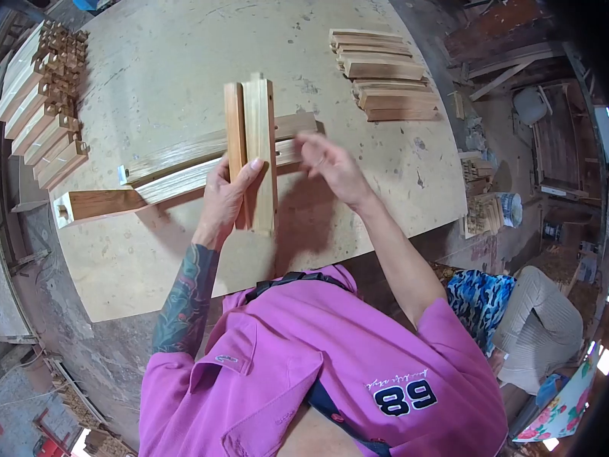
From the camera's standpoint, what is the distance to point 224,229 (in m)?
0.308

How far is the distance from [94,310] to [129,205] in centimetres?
42.4

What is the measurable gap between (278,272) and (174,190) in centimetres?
29.7

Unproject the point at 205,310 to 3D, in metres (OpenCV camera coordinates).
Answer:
(-0.148, 0.124, 0.318)

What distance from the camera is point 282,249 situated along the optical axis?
1.731ft

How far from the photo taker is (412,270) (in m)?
0.327

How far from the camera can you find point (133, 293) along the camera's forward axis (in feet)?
1.604

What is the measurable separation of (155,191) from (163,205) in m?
0.059

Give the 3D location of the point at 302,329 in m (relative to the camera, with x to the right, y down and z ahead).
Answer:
(0.000, 0.131, 0.286)

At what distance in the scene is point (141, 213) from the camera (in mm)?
459

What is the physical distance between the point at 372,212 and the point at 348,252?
0.244m

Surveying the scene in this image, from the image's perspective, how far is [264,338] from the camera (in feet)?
0.920

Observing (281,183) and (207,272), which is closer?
(207,272)

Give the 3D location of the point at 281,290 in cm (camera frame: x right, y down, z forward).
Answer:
(-4.0, 11.2, 41.3)

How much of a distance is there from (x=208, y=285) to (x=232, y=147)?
0.669 ft

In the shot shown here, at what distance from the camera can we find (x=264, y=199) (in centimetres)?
32.1

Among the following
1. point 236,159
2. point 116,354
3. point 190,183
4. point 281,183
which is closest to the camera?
point 236,159

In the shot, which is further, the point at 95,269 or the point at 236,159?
the point at 95,269

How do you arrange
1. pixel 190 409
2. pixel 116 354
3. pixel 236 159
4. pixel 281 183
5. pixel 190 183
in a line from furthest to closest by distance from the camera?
pixel 116 354
pixel 281 183
pixel 190 183
pixel 236 159
pixel 190 409

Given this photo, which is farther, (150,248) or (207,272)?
(150,248)

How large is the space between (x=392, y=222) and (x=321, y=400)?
256mm

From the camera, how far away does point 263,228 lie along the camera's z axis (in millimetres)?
342

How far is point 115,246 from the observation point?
45.8cm
